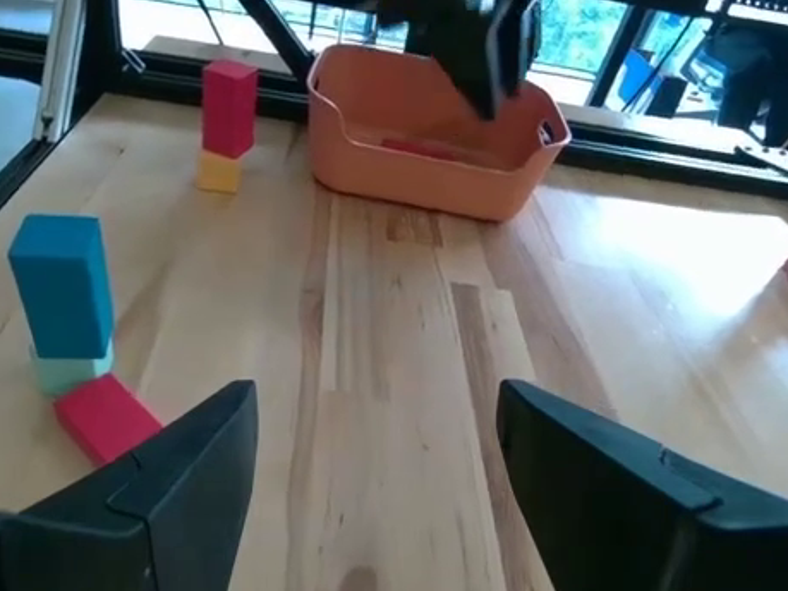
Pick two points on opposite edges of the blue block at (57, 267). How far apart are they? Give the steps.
True size: about 6.6 cm
Endpoints: (50, 216), (71, 358)
Size in pixels = sqrt((71 - 50)^2 + (358 - 216)^2) = 144 px
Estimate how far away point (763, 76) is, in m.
2.368
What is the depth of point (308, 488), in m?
0.262
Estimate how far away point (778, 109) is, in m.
2.232
